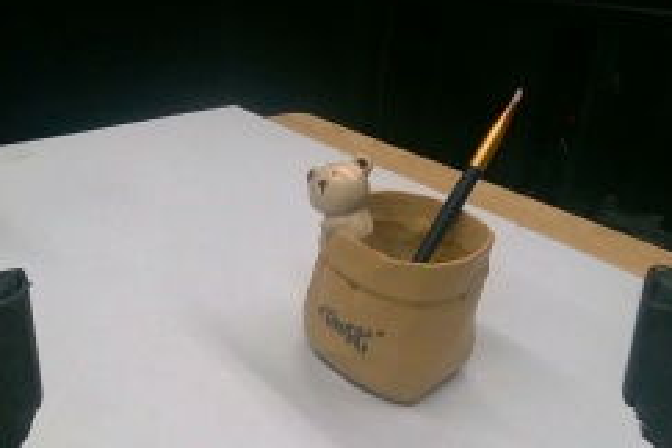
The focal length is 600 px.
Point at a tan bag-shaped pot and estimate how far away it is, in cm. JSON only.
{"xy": [388, 305], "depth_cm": 25.7}
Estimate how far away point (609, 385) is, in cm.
29.7
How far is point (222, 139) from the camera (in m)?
0.622
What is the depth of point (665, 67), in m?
1.834
